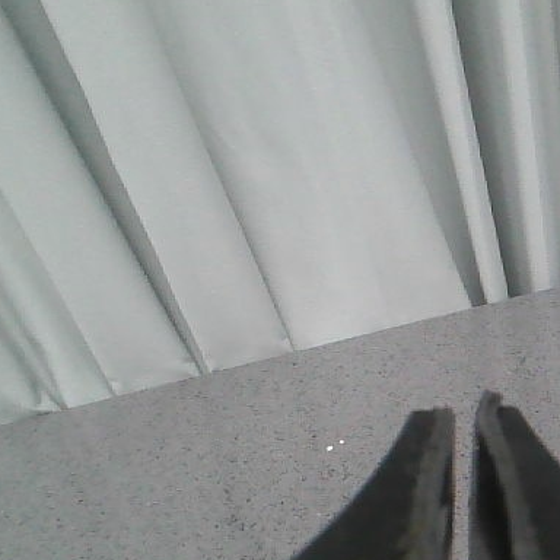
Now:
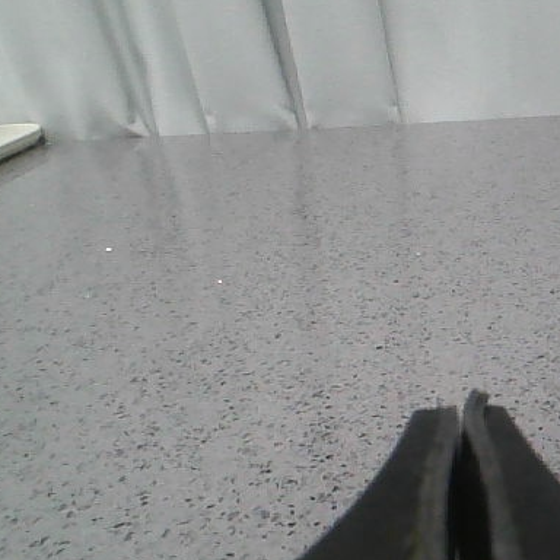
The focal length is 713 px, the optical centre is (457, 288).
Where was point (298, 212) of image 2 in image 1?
[232, 516]
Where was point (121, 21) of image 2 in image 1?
[13, 317]
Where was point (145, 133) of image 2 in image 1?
[53, 409]
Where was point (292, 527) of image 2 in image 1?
out of view
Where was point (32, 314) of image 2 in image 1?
out of view
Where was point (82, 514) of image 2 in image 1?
out of view
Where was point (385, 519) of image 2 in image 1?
on the gripper
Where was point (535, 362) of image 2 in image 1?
out of view
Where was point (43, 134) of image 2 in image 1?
out of view
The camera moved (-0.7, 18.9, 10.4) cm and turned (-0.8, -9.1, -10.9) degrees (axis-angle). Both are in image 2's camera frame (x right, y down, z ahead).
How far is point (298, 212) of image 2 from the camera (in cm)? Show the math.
Same point in image 1: (232, 516)
Lens distortion: small
Without the rotation = (232, 516) rotated by (0.8, 9.1, 10.9) degrees = (316, 462)
Shift in y = 462 - 212 = 250 px
Pixels from centre = 462 - 288 = 174 px
Depth = (focal length * move down - pixels from centre * move ahead) / shift = (713 * 18.9 - 174 * 10.4) / 250 = (13475.7 - 1809.6) / 250 = 11666.1 / 250 = 46.7 cm
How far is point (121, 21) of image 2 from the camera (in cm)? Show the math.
Same point in image 1: (13, 317)
Lens distortion: small
Without the rotation = (13, 317) rotated by (0.8, 9.1, 10.9) degrees = (160, 238)
Shift in y = 238 - 21 = 217 px
Pixels from centre = 238 - 288 = -50 px
Depth = (focal length * move down - pixels from centre * move ahead) / shift = (713 * 18.9 - (-50) * 10.4) / 217 = (13475.7 - (-520)) / 217 = 13995.7 / 217 = 64.5 cm
